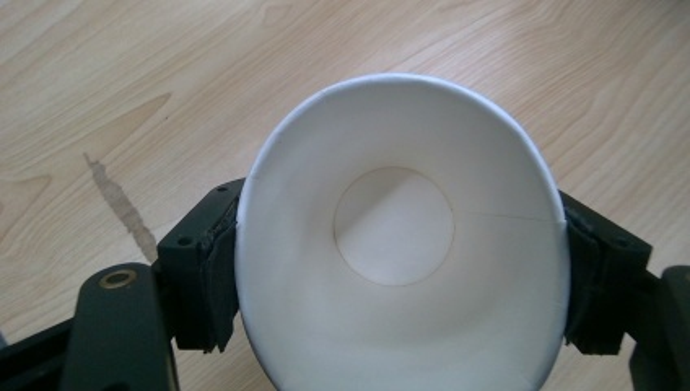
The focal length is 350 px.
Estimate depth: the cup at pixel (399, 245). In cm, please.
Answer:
The cup at pixel (399, 245) sits about 13.7 cm away.
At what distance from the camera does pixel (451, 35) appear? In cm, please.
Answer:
Somewhere near 20.3 cm.
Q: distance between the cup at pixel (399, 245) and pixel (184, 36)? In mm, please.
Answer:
roughly 165 mm
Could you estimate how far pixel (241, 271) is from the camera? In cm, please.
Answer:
That's 7.9 cm.
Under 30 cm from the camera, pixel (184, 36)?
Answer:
Yes.
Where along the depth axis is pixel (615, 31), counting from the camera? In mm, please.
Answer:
Approximately 209 mm.
